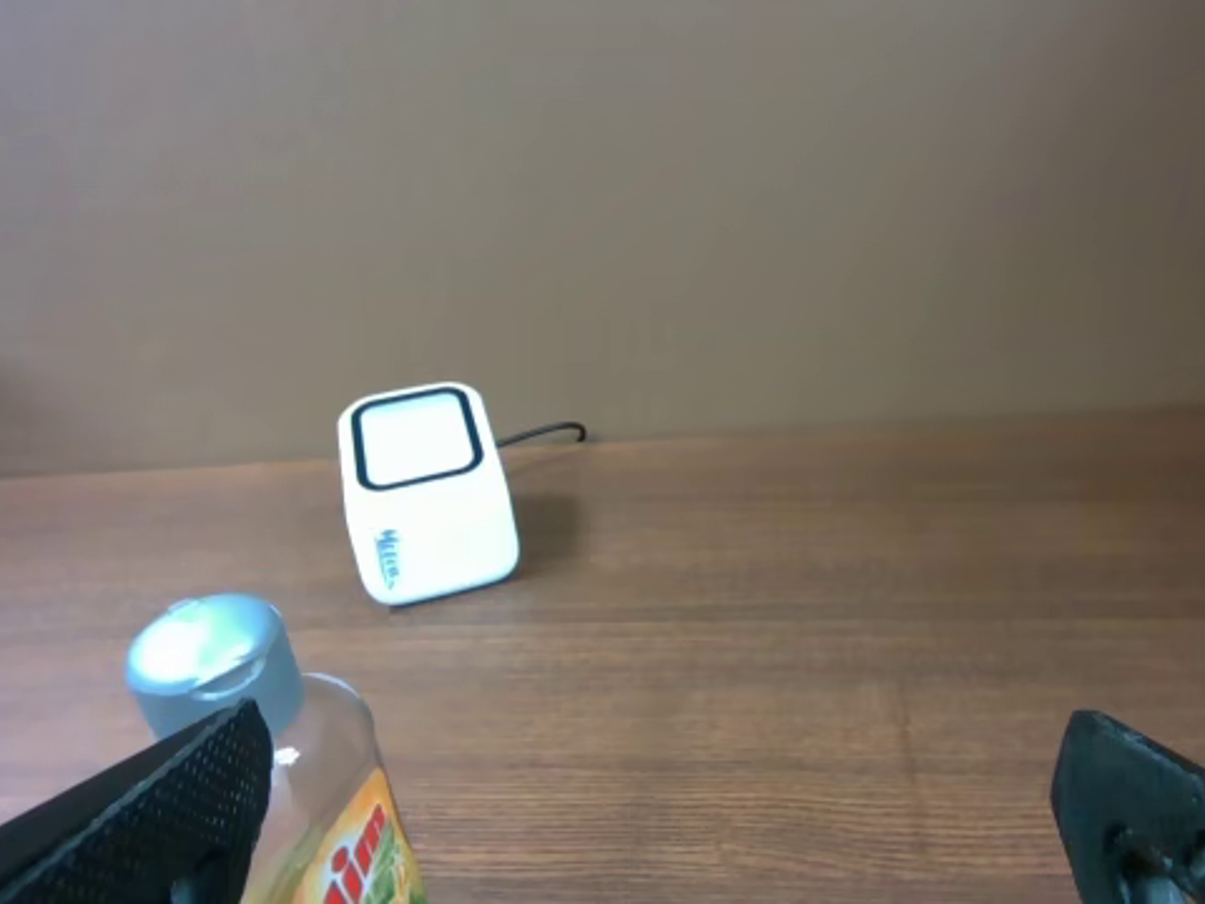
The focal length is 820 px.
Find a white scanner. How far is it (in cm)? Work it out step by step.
Location: (428, 500)
Opposite edges: (344, 510), (503, 473)
Apparent span = sqrt((503 - 344)^2 + (510 - 473)^2) = 163 px
Real span: about 8.9 cm
Depth = focal length * real span / apparent span = 820 * 8.9 / 163 = 44.8 cm
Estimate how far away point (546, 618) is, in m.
0.439
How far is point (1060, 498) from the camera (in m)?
0.499
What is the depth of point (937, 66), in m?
0.501
